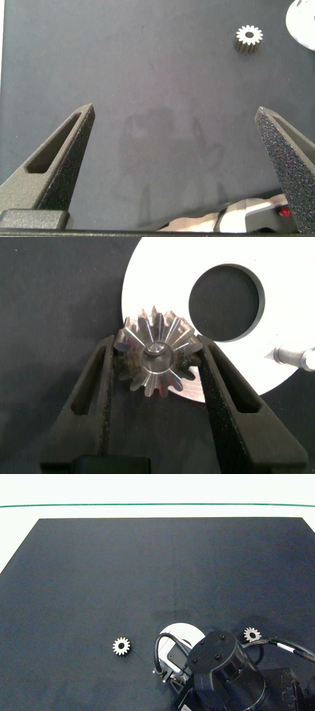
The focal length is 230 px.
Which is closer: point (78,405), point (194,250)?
Point (78,405) is nearer the lens.
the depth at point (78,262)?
Point (78,262) sits about 14.3 centimeters away.
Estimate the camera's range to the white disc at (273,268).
15.3 centimeters, roughly.
